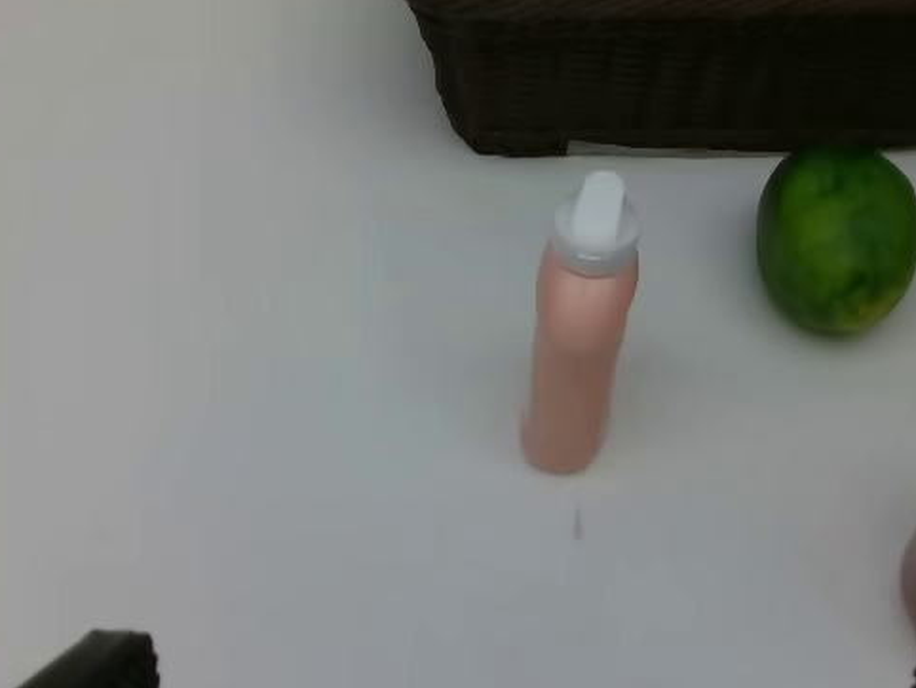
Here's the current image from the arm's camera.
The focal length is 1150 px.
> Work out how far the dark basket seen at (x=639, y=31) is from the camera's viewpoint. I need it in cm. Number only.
46.9
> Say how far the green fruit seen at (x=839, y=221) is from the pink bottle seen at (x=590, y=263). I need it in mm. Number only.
141
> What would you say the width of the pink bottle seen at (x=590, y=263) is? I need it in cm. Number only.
2.9
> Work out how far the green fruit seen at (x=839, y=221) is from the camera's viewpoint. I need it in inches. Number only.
17.5
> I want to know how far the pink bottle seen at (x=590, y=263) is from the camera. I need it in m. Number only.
0.350
